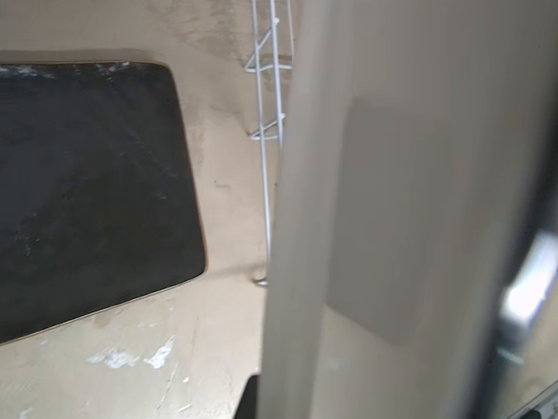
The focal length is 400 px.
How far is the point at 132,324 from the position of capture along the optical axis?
37.9 cm

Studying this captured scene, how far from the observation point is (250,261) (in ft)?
1.429

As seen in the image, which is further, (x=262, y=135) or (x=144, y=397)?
(x=262, y=135)

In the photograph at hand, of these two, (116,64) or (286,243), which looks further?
(116,64)

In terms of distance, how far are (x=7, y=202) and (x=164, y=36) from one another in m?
0.204

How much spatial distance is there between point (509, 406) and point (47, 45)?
1.352 feet

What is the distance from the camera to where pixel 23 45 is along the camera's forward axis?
1.141ft

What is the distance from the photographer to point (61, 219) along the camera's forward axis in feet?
1.132

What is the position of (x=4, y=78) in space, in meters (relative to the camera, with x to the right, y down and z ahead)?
(-0.225, -0.101, 0.329)

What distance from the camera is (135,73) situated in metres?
0.368

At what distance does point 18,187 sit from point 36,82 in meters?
0.085

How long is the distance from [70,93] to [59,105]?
1.3 centimetres

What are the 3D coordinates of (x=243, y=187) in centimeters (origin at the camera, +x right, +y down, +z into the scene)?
(-3.9, -2.4, 43.8)

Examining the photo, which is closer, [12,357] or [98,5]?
[12,357]

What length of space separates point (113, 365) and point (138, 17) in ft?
1.015

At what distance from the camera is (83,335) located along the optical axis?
360 millimetres

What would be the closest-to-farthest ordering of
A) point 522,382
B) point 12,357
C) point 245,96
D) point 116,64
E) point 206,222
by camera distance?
1. point 12,357
2. point 116,64
3. point 206,222
4. point 245,96
5. point 522,382

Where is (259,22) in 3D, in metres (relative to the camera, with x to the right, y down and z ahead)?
(-0.023, -0.210, 0.462)

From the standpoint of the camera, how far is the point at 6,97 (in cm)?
32.9

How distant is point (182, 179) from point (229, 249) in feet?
0.281

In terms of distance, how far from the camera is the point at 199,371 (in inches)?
15.99

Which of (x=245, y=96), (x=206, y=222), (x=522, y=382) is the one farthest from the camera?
(x=522, y=382)

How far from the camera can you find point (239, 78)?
17.49 inches
